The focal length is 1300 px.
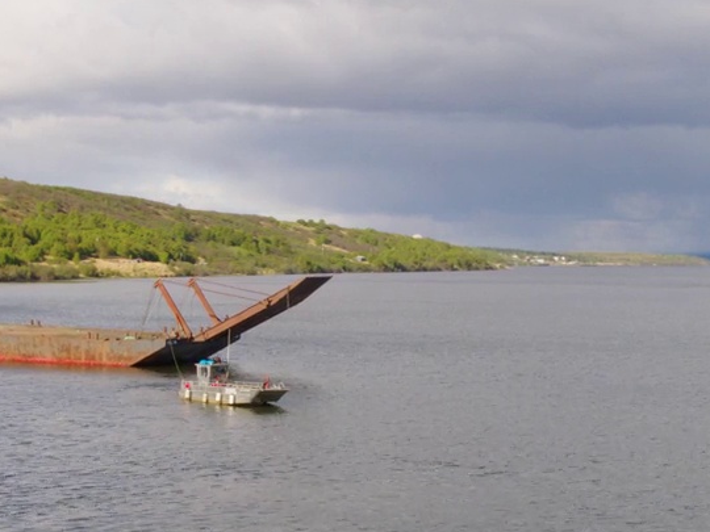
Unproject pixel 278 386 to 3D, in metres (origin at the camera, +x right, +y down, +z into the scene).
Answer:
(-4.00, 6.30, 66.90)

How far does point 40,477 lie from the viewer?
4722 cm

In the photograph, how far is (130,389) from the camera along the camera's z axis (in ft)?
246

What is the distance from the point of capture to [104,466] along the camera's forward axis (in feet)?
163

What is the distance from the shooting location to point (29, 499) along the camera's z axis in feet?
142

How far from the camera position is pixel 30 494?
1731 inches

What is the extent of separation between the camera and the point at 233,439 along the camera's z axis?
57373 millimetres

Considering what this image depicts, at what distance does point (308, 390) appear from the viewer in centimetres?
7559

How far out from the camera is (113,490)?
148ft

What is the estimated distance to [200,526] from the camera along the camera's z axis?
132 ft

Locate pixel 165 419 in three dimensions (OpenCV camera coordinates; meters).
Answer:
(-9.32, 7.56, 62.95)

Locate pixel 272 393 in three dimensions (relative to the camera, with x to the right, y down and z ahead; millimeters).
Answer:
(-4266, 6631, 66748)
